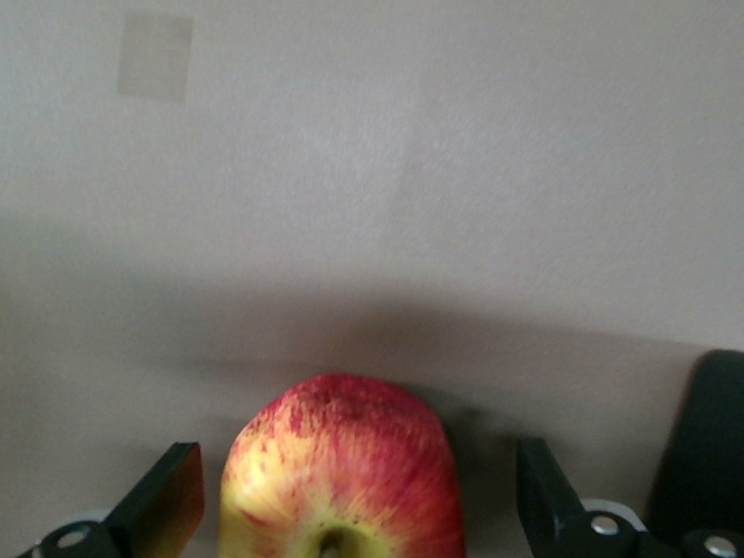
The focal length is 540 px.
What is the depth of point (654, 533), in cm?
18.8
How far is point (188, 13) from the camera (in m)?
0.185
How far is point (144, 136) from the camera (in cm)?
18.5
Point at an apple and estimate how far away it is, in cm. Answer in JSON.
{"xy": [338, 485], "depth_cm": 13.1}
